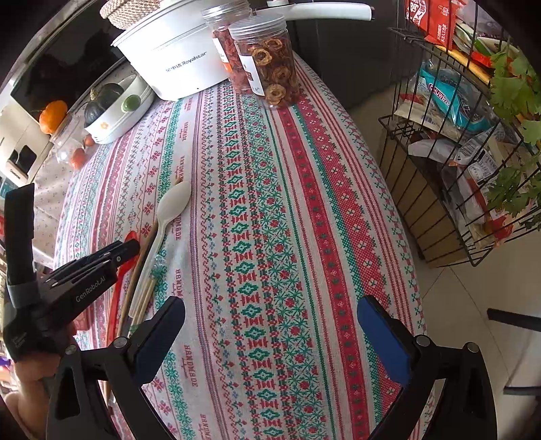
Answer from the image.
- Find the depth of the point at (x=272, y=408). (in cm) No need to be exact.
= 12
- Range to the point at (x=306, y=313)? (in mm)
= 144
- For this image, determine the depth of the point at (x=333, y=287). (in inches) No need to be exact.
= 6
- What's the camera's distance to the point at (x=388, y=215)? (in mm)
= 153
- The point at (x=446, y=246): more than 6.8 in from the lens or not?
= yes
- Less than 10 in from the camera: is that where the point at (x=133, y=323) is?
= yes
